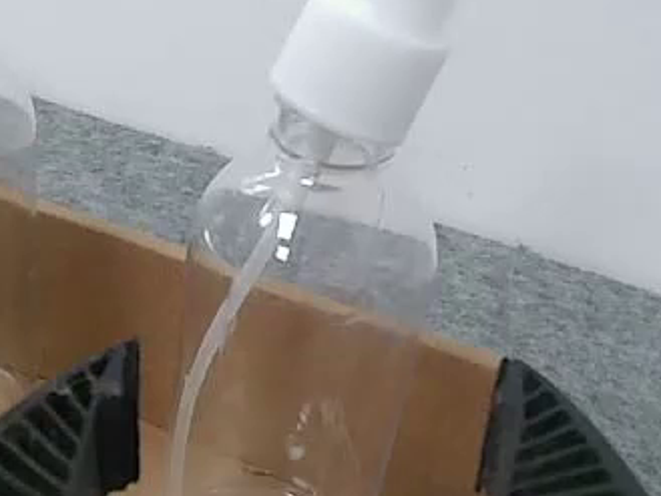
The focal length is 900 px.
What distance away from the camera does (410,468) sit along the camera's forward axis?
0.22 metres

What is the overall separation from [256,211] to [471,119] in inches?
8.23

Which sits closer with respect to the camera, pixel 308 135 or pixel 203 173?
pixel 308 135

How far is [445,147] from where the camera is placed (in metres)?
0.36

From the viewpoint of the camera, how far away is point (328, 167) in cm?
14.9

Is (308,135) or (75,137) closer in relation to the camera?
(308,135)

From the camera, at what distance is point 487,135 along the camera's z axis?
0.35 metres

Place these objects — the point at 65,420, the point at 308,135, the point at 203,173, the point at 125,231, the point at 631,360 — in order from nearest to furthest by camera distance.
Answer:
the point at 65,420 → the point at 308,135 → the point at 125,231 → the point at 631,360 → the point at 203,173

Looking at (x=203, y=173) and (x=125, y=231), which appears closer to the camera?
(x=125, y=231)

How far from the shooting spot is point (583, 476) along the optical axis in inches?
4.00

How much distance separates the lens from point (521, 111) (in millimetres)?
341

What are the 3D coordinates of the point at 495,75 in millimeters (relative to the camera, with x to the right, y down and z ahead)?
(60, -64, 338)

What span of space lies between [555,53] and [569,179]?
1.92 inches

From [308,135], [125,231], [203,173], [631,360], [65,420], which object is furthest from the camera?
[203,173]

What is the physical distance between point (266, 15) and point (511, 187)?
117mm

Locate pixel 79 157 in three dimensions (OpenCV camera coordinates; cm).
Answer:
(-10.7, -3.8, 37.6)

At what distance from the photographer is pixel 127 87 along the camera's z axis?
391 millimetres

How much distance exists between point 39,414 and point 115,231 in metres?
0.11

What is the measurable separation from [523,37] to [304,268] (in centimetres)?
20.5

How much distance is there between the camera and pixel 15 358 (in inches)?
9.44

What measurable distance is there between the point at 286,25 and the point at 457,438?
198mm

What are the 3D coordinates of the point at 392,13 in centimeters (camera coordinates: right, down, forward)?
(0.9, -3.5, 13.4)

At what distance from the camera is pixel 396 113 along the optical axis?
143 millimetres
